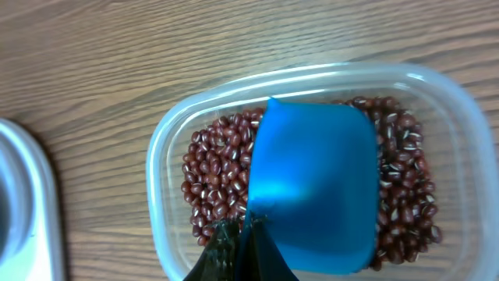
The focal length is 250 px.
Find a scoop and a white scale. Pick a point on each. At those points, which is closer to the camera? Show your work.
Scoop: pixel (313, 191), depth ≈ 9.5 cm
White scale: pixel (32, 254), depth ≈ 22.6 cm
Comparison: 9.5 < 22.6
Closer: scoop
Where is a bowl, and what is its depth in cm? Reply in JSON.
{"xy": [460, 260], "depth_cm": 16.6}
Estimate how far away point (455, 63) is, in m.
0.164
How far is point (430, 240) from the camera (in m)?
0.121
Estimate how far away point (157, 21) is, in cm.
21.3
